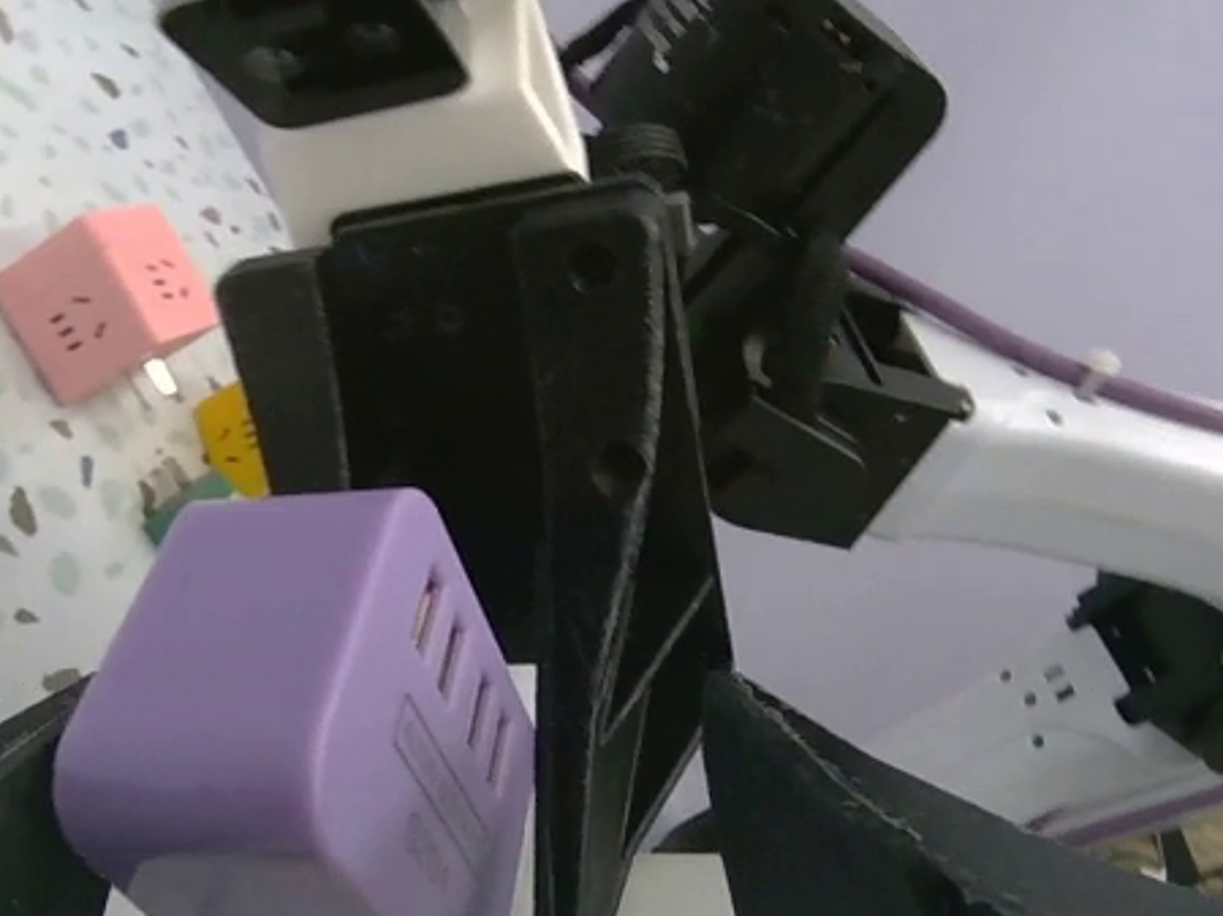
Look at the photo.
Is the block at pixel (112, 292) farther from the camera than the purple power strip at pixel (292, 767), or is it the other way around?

The more distant is the block.

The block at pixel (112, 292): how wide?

I'd say 7.9 centimeters.

